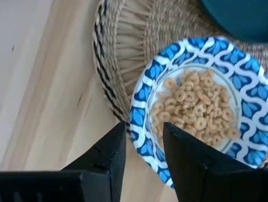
shallower of the upright bowl at column 203, row 110 and the point at column 172, row 48 = The point at column 172, row 48.
Euclidean the point at column 172, row 48–the upright bowl at column 203, row 110 = 90 millimeters.
estimated depth of the point at column 176, row 157 = 85 millimeters.
the point at column 153, row 130 camera depth = 233 millimeters.
nearer the camera, the point at column 94, row 175 or the point at column 91, row 86 = The point at column 94, row 175.
the point at column 31, row 129 distance from viewpoint = 218 millimeters.
estimated depth of the point at column 5, row 46 = 212 millimeters.
